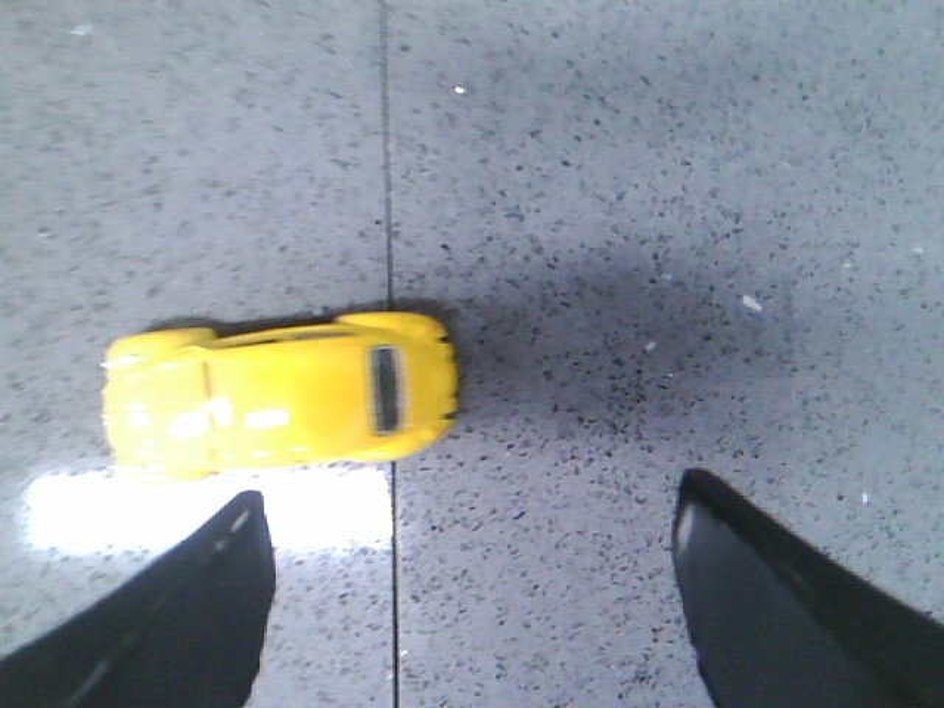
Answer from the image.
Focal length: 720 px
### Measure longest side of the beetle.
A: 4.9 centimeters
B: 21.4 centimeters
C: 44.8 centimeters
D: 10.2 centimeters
D

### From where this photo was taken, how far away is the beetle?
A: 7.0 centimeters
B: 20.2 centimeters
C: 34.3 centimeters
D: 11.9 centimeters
B

